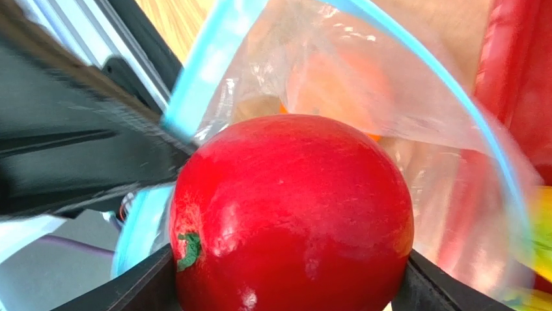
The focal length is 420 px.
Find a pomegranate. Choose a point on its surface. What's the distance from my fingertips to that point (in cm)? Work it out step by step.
Where the fingertips would meet: at (282, 252), depth ≈ 14.9 cm
Pomegranate: at (291, 232), depth ≈ 10.8 cm
Ahead = object depth − fingertip depth = 10.8 − 14.9 = -4.1 cm
Right of the fingertips ≈ 0.2 cm
Down from the fingertips ≈ -1.0 cm
Total distance = √(ahead² + right² + down²) = √((-4.1)² + 0.2² + (-1.0)²) = 4.2 cm
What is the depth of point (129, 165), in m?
0.159
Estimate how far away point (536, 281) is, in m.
0.276
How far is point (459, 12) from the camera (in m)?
0.282
